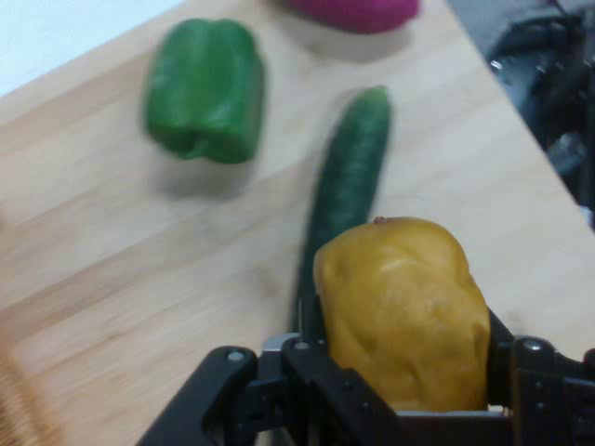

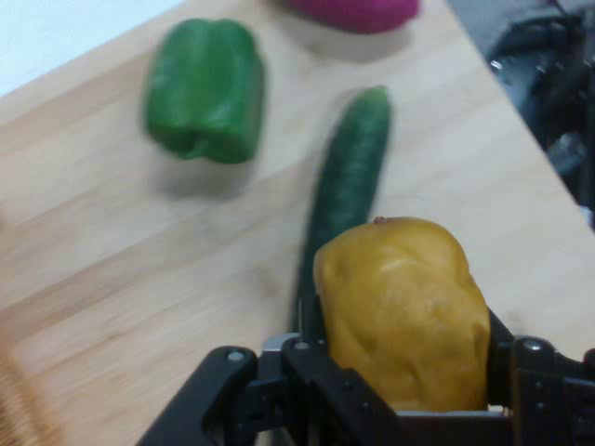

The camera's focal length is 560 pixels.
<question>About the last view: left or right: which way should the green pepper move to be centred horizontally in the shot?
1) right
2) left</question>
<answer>1</answer>
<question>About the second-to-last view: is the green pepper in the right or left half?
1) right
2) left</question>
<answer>2</answer>
